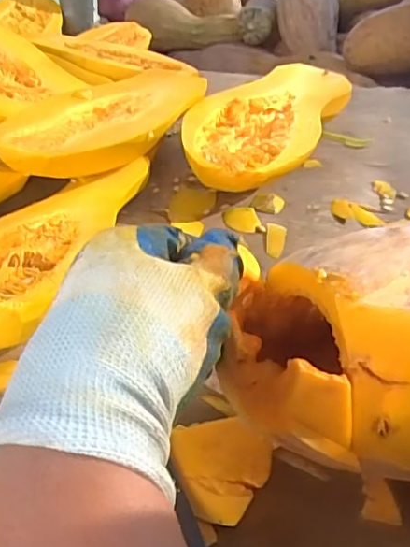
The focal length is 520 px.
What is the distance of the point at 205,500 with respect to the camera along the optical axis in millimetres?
285

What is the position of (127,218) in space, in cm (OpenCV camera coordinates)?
(-7.7, -5.5, 51.1)

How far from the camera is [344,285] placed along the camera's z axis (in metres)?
0.248

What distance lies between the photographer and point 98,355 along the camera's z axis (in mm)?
160

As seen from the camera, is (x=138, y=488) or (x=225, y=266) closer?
(x=138, y=488)

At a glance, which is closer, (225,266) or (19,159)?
(225,266)

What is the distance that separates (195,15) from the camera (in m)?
1.632

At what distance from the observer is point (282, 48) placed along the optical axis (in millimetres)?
1457

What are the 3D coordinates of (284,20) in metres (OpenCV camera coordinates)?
(0.205, -0.664, 1.390)

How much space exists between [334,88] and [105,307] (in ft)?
1.975

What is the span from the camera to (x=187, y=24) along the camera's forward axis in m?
1.628

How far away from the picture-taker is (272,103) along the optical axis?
25.04 inches

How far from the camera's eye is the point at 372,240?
274 mm

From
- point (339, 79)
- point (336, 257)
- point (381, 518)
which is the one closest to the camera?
point (336, 257)

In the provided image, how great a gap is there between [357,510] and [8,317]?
228mm

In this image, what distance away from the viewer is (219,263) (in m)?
0.214

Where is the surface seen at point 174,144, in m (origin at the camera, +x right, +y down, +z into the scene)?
(-0.038, -0.155, 0.624)

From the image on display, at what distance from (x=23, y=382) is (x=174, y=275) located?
65 mm

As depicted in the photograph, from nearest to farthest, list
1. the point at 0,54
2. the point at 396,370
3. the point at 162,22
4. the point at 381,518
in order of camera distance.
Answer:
the point at 396,370, the point at 381,518, the point at 0,54, the point at 162,22

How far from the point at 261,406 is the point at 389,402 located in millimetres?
60

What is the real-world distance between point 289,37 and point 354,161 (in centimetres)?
91.3

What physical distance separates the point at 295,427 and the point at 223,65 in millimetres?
1413

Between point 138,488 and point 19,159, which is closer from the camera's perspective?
point 138,488
